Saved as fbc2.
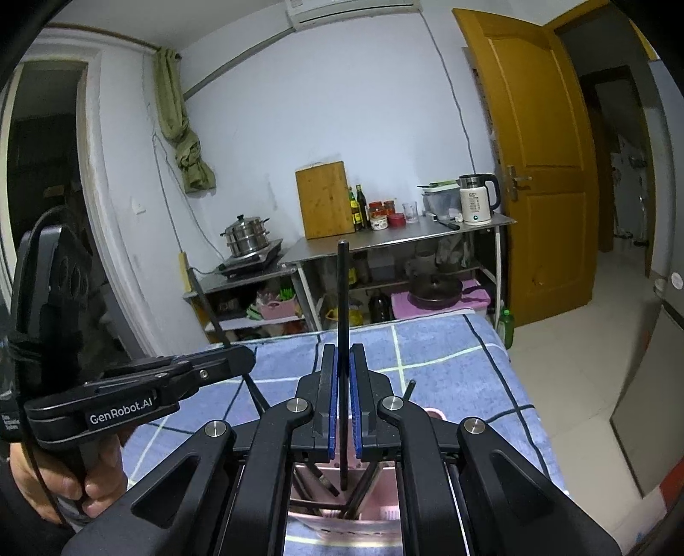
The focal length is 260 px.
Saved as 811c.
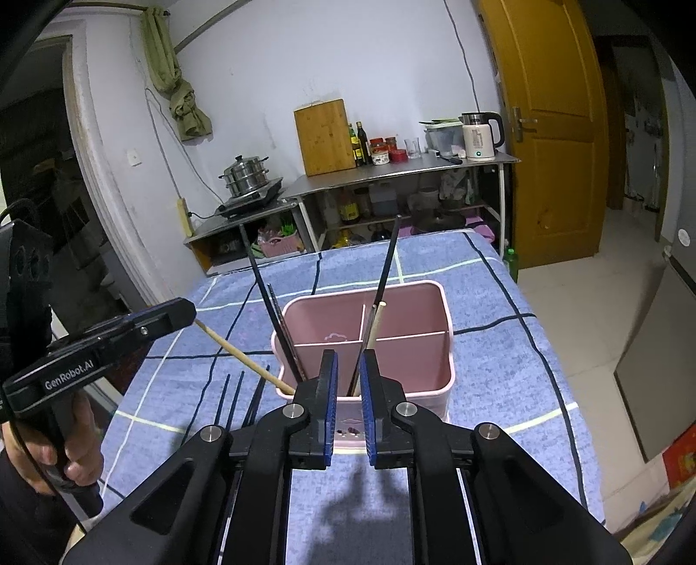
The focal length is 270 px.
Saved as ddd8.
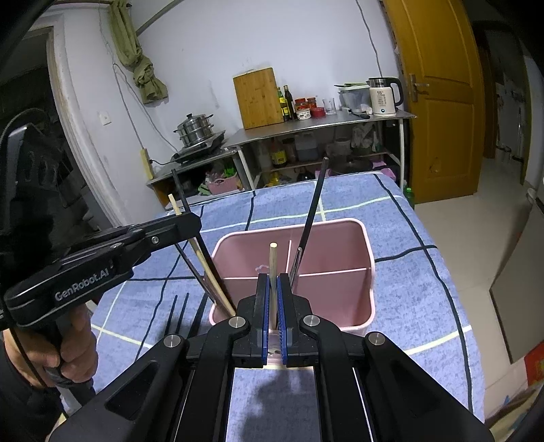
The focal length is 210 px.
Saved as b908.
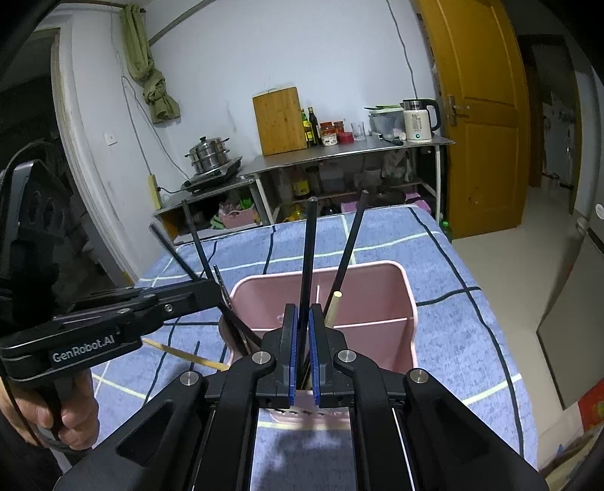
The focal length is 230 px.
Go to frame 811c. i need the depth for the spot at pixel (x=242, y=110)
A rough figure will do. 132 centimeters
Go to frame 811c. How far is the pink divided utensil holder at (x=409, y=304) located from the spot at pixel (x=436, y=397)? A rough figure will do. 9 centimeters
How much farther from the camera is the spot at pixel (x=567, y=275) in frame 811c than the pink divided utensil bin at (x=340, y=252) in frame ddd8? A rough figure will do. 104 centimeters
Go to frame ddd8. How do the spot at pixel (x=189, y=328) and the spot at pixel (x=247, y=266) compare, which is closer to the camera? The spot at pixel (x=247, y=266)
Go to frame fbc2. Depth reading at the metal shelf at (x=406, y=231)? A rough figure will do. 129 centimeters
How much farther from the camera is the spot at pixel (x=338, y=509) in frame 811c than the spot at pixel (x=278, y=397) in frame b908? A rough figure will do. 14 centimeters
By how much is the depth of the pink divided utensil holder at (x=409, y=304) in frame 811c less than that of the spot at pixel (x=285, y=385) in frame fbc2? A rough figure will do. 24 centimeters
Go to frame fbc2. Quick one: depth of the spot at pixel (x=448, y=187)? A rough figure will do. 123 centimeters
